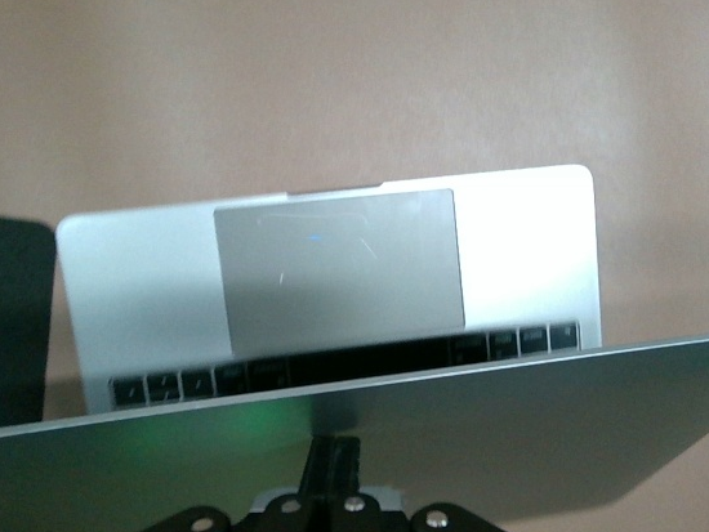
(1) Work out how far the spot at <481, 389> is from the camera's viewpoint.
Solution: 6.1 inches.
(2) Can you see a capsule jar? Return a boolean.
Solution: False
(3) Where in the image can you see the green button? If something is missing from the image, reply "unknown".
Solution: unknown
